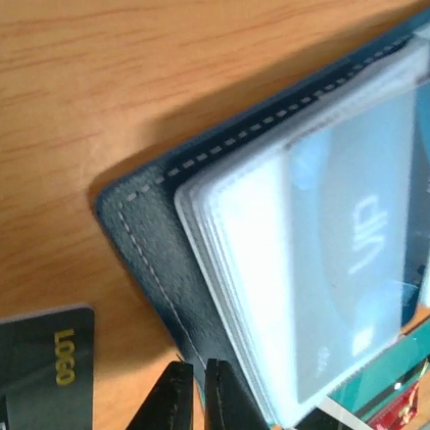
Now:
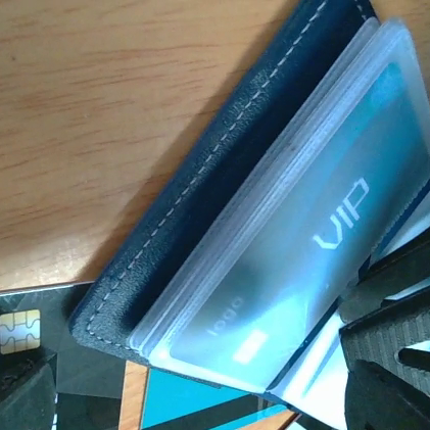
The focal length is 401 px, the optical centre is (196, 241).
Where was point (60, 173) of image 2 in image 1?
out of view
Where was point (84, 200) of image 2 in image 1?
[0, 223]
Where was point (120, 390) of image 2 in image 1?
[87, 424]
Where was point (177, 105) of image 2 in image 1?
[112, 92]
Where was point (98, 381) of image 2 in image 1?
[58, 418]
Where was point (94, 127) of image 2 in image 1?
out of view
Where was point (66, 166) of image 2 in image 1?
out of view
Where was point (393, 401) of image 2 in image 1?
on the gripper
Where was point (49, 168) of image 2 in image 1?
out of view
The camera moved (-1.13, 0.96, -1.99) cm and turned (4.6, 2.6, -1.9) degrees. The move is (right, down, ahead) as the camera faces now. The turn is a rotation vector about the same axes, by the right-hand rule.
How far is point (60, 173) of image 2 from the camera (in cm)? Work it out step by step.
Match in image 1: out of view, so can't triangulate
Depth: about 7.8 cm
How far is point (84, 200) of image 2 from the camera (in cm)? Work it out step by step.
Match in image 1: (0, 223)
Lens distortion: small
Without the rotation = (0, 223) rotated by (-4.6, -2.6, 1.9) degrees = (-23, 248)
Disparity in x = -23 - 84 = -107 px
Pixels from centre = -23 - 196 = -219 px
Depth = (focal length * move right - pixels from centre * move ahead) / disparity = (401 * (-1.13) - (-219) * (-1.99)) / (-107) = (-453.13 - 435.81) / (-107) = -888.94 / (-107) = 8.3 cm
